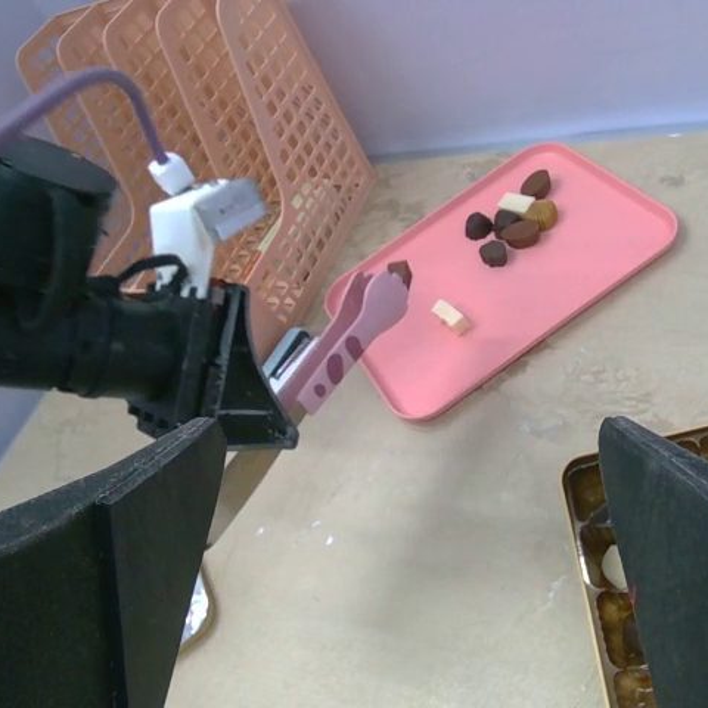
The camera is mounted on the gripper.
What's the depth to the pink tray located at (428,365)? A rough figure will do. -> 59 centimeters
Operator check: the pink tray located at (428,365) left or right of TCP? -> right
